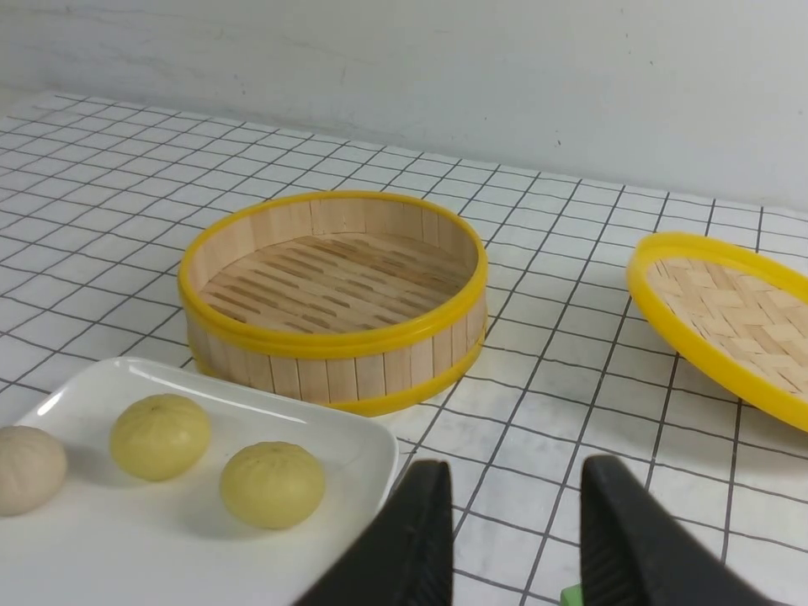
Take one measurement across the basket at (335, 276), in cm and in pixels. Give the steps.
Actual span ~ 20.4 cm
Edges: (182, 303), (485, 303)
Span in the image = 485 - 182 = 303 px
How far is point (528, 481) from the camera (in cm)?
46.5
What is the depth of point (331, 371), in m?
0.485
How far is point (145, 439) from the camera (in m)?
0.436
